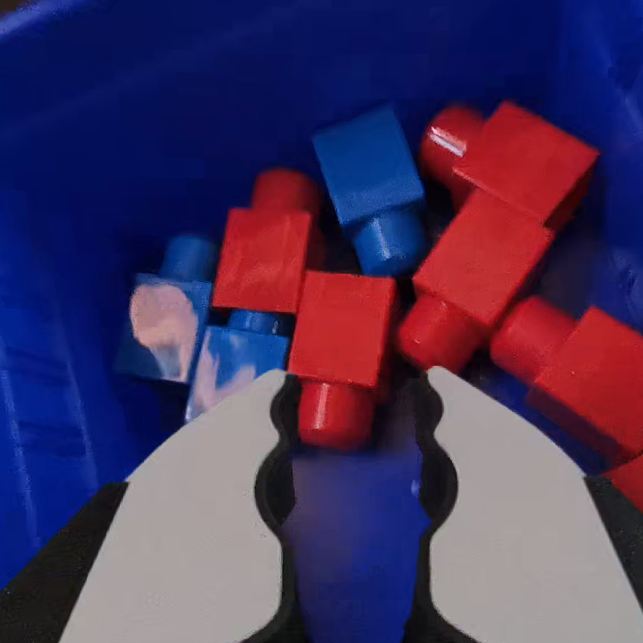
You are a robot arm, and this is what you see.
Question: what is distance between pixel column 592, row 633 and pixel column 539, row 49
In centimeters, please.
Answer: About 20.6 centimeters.

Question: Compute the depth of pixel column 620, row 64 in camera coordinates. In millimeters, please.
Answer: About 179 millimeters.

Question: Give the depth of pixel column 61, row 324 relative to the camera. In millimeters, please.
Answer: About 204 millimeters.

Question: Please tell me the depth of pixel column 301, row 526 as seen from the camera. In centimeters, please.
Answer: About 21.1 centimeters.

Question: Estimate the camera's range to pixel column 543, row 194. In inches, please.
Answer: About 7.7 inches.

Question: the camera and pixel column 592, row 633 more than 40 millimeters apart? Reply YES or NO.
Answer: YES.

